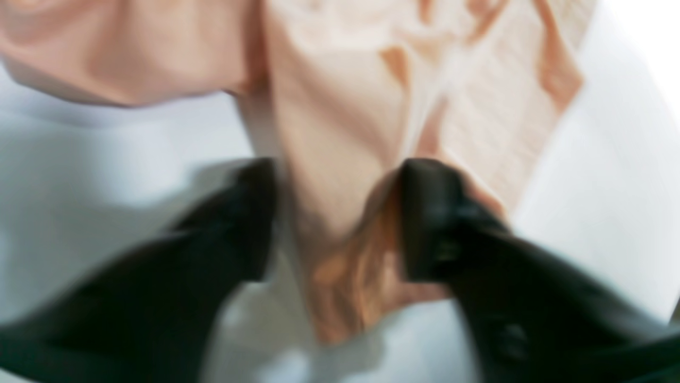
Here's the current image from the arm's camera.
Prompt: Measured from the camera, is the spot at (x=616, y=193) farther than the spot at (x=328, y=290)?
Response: yes

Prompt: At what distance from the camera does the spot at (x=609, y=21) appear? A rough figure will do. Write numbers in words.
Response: seven inches

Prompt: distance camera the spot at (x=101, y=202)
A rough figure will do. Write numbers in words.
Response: four inches

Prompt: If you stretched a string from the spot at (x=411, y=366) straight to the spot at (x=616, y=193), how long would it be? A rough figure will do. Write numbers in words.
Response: six inches

